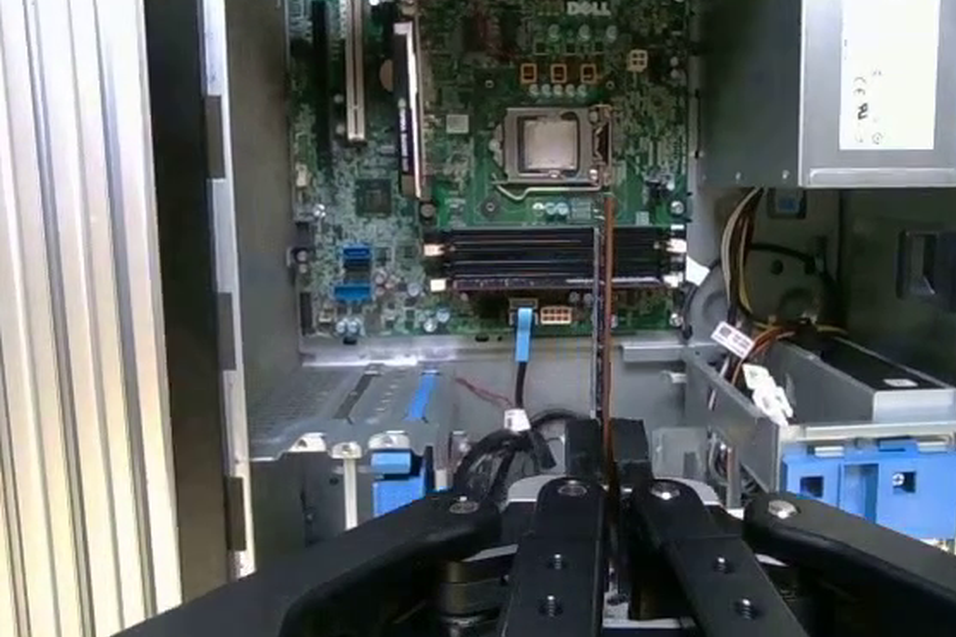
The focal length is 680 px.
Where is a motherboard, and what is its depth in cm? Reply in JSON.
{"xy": [546, 71], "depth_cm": 41.9}
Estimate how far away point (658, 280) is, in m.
0.418
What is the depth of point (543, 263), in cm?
42.3
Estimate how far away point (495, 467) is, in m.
0.444
